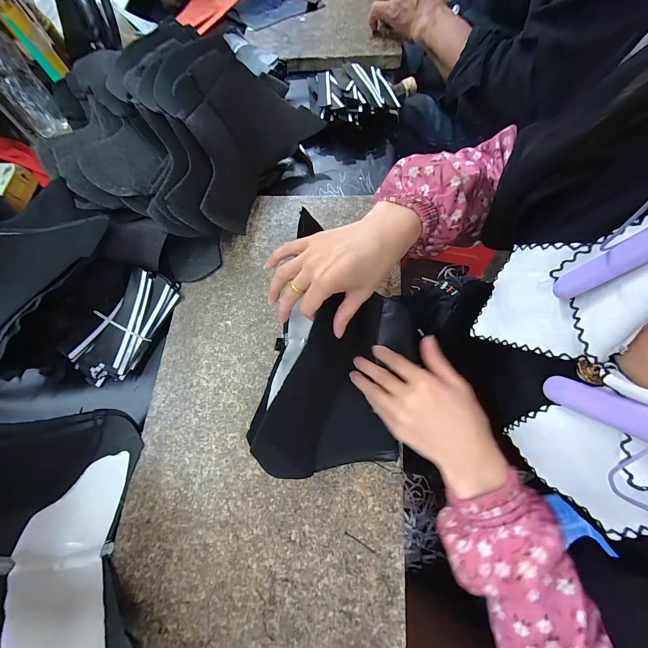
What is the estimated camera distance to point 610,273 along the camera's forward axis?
165mm

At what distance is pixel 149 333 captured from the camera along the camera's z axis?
0.378 metres

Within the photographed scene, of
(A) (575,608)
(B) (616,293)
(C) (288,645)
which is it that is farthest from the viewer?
(C) (288,645)

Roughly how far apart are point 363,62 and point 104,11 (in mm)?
434

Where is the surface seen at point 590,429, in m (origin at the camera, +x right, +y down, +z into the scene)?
(0.167, 0.066, 0.176)

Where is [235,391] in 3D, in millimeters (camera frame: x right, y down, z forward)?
(-105, 81, 335)

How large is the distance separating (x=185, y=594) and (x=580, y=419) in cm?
37.7

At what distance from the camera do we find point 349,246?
0.234 m

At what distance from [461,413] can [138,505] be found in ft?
1.131

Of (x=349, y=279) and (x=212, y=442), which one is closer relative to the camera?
(x=349, y=279)

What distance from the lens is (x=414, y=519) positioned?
85.2 cm

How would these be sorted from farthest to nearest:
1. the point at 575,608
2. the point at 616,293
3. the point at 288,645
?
the point at 288,645
the point at 575,608
the point at 616,293

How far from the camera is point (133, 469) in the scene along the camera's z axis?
0.316 metres

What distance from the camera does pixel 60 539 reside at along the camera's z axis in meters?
0.282

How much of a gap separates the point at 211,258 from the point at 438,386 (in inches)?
12.95

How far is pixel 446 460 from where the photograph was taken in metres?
0.229

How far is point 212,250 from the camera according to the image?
0.392 meters

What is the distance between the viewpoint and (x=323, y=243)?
9.84 inches

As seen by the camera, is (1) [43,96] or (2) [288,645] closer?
(2) [288,645]

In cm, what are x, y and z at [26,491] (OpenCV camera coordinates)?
(-28.8, 16.2, 27.1)

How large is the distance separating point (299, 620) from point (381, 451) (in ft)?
0.554

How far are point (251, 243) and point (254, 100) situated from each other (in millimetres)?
192
